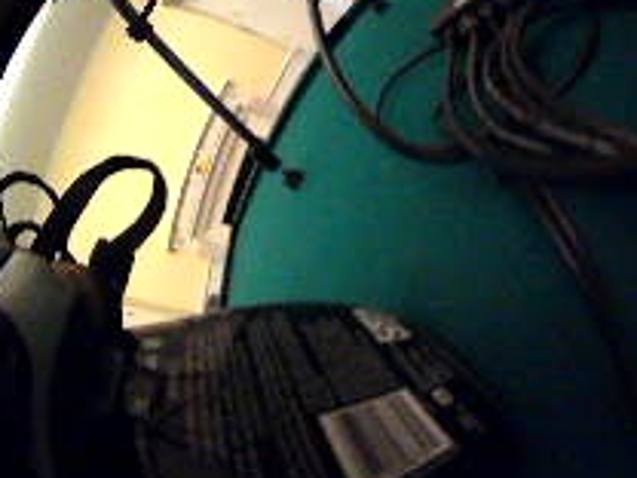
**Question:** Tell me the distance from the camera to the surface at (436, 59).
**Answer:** About 186 millimetres.

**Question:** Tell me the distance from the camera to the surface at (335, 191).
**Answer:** About 288 millimetres.

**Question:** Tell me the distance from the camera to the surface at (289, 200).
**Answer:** About 432 millimetres.

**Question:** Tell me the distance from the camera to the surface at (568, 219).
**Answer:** About 67 millimetres.

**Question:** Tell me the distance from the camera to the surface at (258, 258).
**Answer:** About 494 millimetres.

